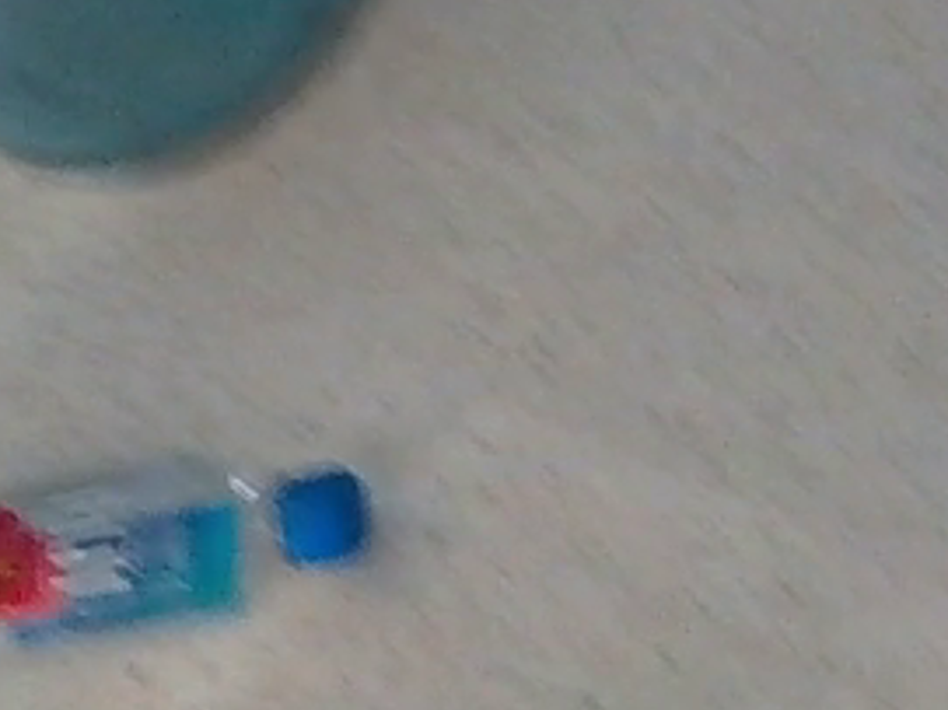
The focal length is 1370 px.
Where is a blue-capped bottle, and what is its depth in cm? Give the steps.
Position in the image: (141, 547)
Opposite edges: (123, 470), (151, 625)
Span in pixels = sqrt((151 - 123)^2 + (625 - 470)^2) = 158 px
Physical span ≈ 5.3 cm
Distance = focal length * physical span / span in pixels = 1370 * 5.3 / 158 = 46.0 cm
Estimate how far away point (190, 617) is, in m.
0.466
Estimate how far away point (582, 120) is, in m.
0.485
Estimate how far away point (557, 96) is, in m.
0.492
